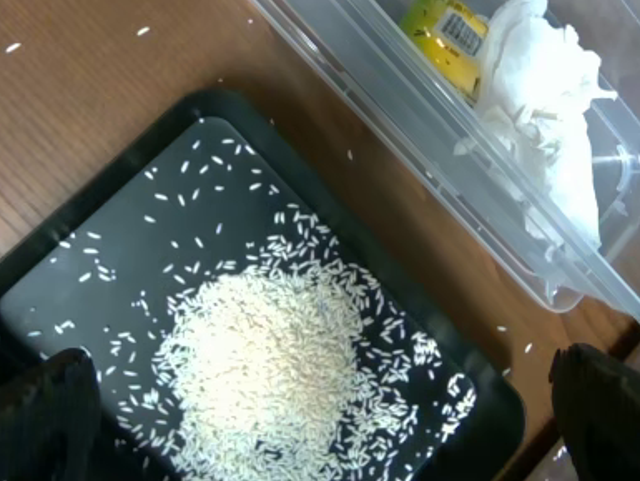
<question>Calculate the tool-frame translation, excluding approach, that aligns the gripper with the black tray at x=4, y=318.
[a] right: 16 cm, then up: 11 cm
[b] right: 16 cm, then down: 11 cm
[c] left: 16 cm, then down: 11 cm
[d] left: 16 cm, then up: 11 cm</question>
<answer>[c] left: 16 cm, then down: 11 cm</answer>
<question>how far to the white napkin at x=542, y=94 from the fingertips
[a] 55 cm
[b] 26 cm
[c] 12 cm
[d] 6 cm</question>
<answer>[b] 26 cm</answer>
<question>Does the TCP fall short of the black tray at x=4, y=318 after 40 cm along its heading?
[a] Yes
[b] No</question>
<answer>[b] No</answer>
